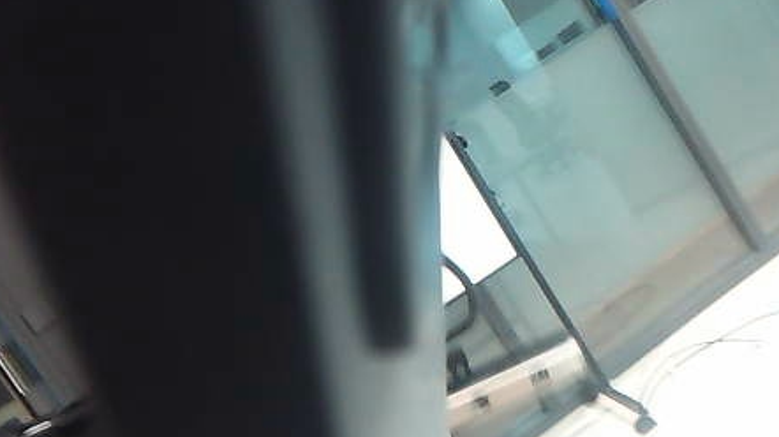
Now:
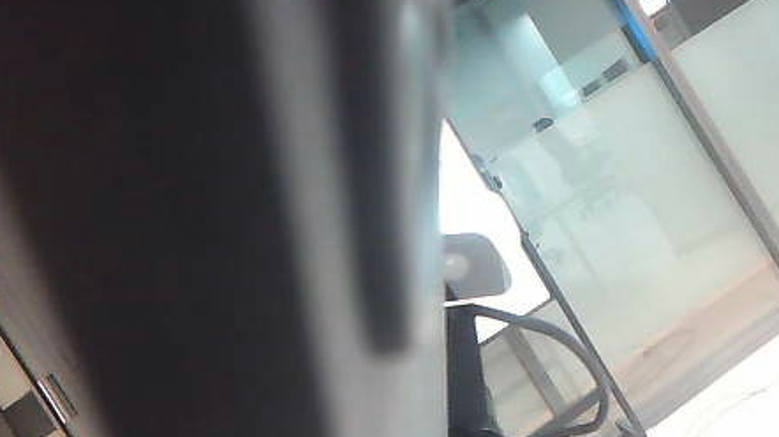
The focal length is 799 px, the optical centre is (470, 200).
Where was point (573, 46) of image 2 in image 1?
[531, 7]
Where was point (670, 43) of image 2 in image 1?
[629, 2]
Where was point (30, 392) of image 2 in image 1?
out of view
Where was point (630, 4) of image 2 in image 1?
out of view
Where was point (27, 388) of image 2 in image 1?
out of view
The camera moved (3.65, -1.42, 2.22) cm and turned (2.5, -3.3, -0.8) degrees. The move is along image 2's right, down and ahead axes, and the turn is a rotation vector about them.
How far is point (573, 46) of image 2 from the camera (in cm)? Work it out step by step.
Same point in image 1: (531, 7)
Lens distortion: small
With the camera's turn undone = (531, 7) rotated by (-2.5, 3.3, 0.8) degrees = (579, 44)
Disparity in x = 579 - 573 = 6 px, too small to triangulate
Estimated depth ≈ 338.7 cm
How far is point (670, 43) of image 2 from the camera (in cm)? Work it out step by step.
Same point in image 1: (629, 2)
Lens distortion: small
With the camera's turn undone = (629, 2) rotated by (-2.5, 3.3, 0.8) degrees = (678, 39)
Disparity in x = 678 - 670 = 8 px, too small to triangulate
Estimated depth ≈ 337.8 cm
